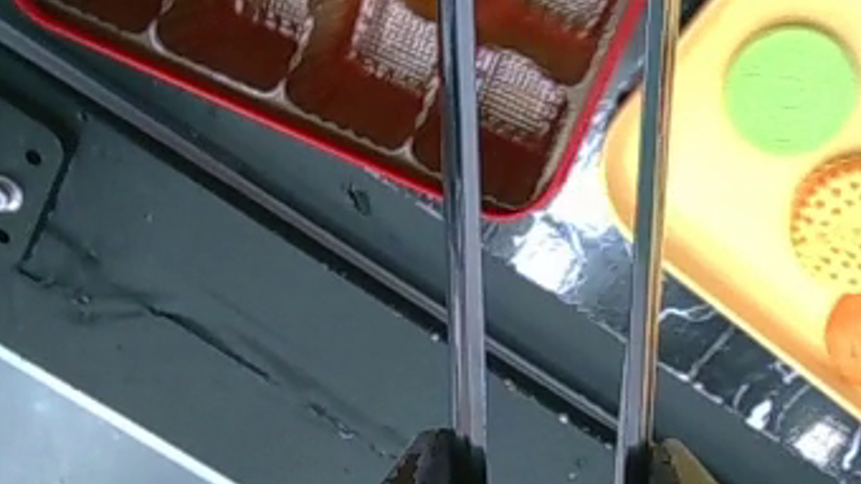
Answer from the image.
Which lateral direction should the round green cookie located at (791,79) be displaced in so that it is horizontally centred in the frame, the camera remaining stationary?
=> left
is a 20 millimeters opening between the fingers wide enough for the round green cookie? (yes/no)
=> no
